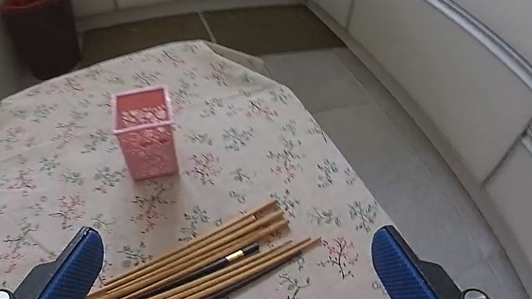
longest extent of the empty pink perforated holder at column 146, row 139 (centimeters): 11.5
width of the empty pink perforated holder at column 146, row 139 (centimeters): 6.5
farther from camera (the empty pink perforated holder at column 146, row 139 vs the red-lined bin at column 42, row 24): red-lined bin
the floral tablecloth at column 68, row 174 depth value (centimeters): 43.6
